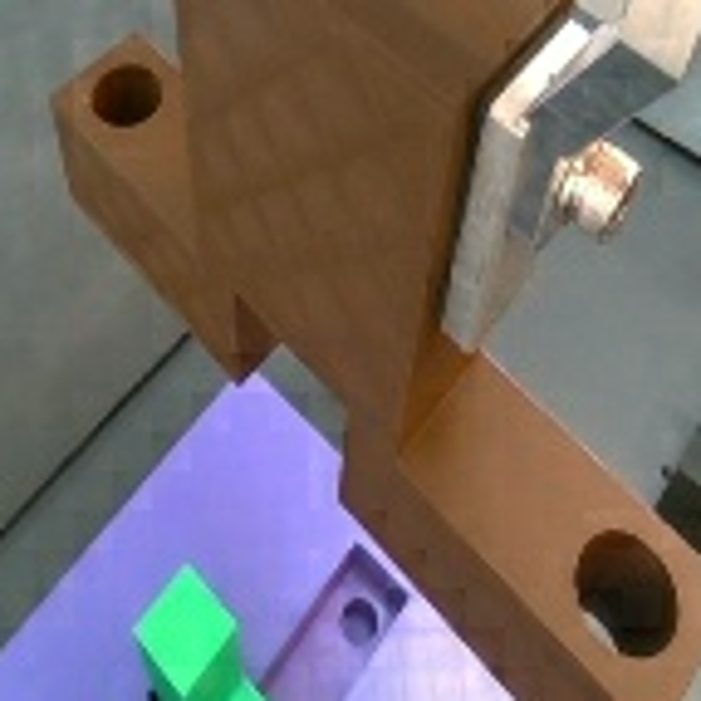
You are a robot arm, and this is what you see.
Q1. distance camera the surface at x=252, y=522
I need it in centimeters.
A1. around 38.9 centimeters

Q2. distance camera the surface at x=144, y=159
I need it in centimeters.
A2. around 20.5 centimeters

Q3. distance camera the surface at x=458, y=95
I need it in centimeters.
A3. around 11.0 centimeters

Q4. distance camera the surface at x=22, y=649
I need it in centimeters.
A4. around 35.2 centimeters

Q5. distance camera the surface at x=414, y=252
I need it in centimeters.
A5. around 13.1 centimeters

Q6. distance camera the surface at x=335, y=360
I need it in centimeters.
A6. around 16.6 centimeters

